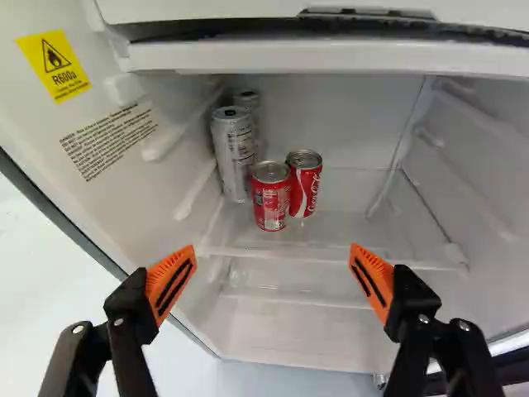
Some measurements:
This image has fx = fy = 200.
To fit around the tall silver can at 232,132, the fingers should spread 61 mm.
The distance from the camera to the tall silver can at 232,132 comes out to 286 mm.
At full length, the tall silver can at 232,132 measures close to 160 mm.
